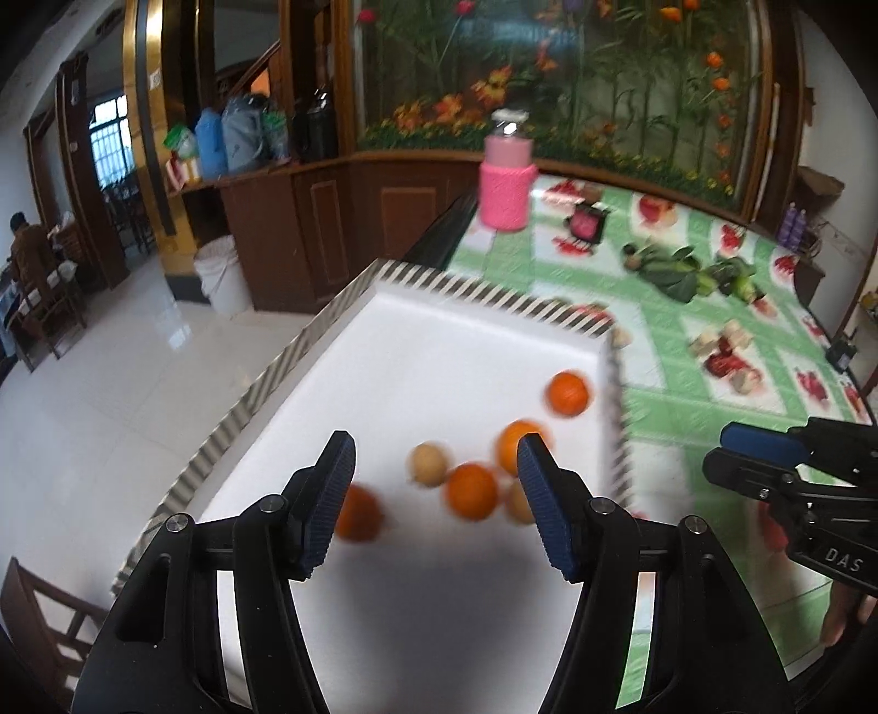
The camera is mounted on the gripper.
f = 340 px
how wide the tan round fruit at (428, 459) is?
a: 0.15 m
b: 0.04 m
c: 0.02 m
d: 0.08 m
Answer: c
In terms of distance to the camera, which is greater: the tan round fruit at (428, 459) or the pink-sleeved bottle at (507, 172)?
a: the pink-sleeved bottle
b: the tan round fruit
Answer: a
